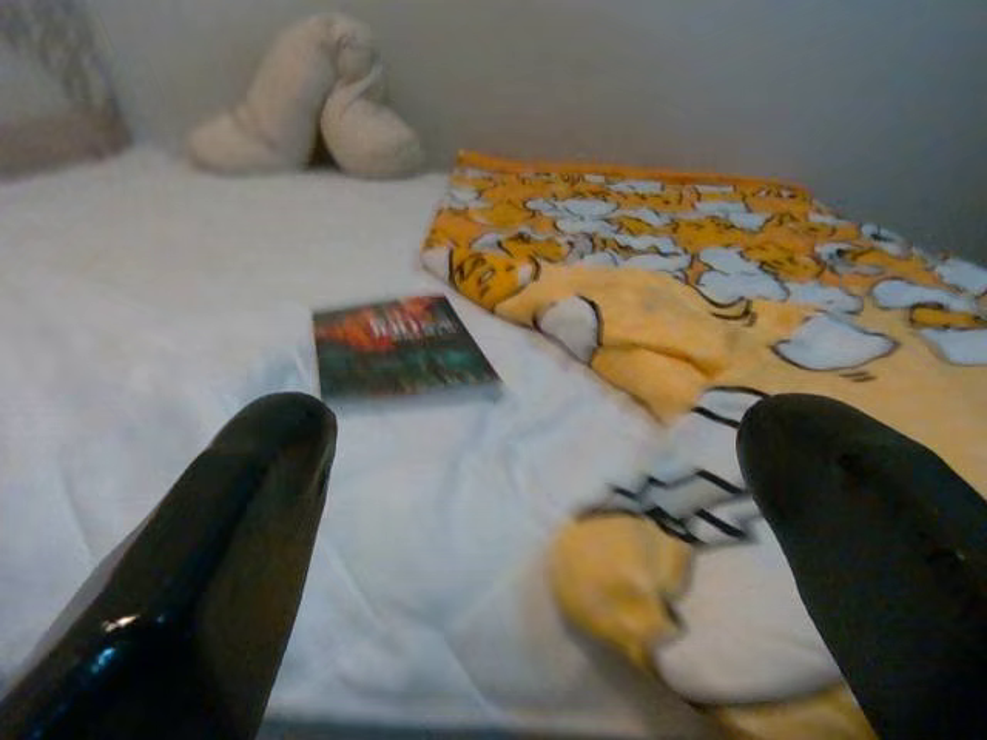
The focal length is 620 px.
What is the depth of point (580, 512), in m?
0.355
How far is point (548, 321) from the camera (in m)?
0.587
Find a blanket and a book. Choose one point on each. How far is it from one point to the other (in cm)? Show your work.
Blanket: pixel (694, 353), depth ≈ 48.8 cm
Book: pixel (401, 347), depth ≈ 55.1 cm
Difference across the image ≈ 23.9 cm
Depth difference = 55.1 - 48.8 = 6.3 cm
Total distance = √(difference across the image² + depth difference²) = √(23.9² + 6.3²) = 24.7 cm
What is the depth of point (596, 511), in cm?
35.0
